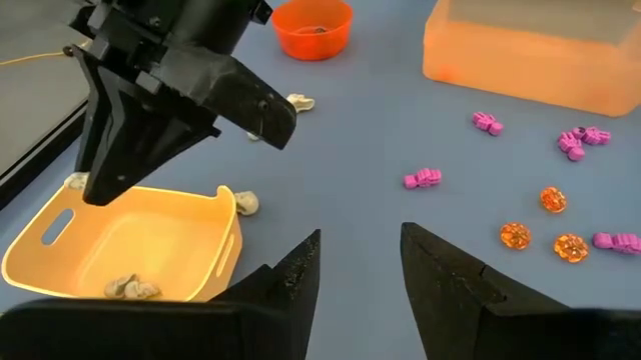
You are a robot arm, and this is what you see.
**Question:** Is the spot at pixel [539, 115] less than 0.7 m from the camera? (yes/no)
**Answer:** yes

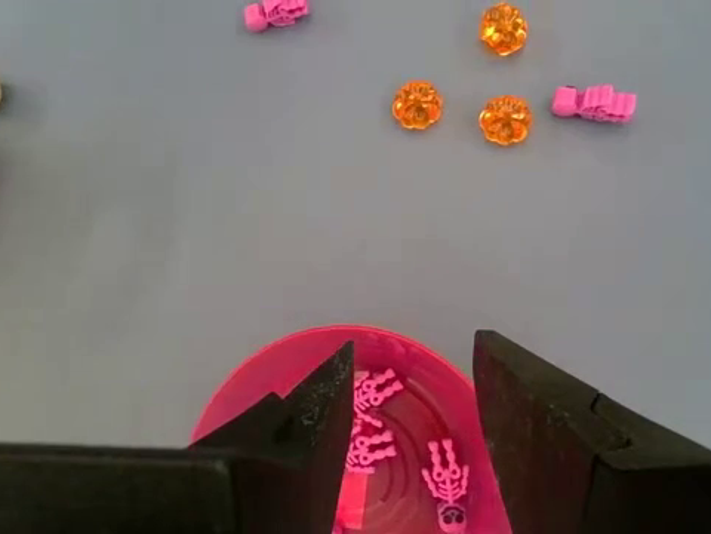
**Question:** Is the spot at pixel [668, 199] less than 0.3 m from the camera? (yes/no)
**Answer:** yes

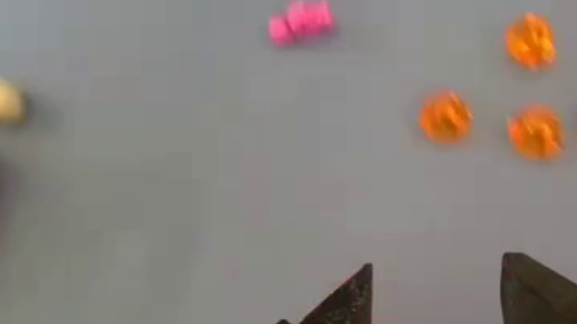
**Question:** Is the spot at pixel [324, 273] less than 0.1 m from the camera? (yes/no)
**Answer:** no

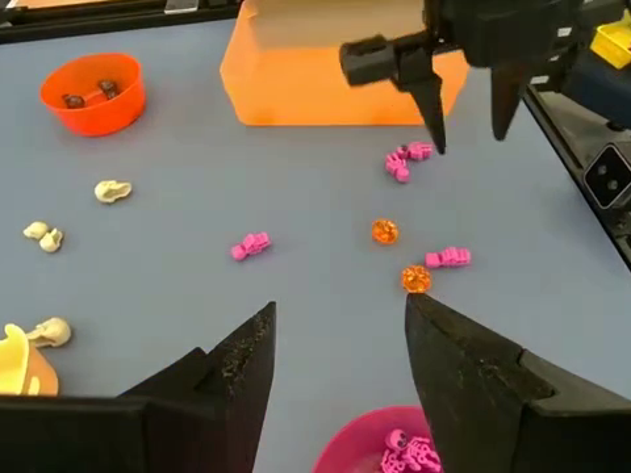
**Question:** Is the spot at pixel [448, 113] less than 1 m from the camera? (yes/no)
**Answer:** yes

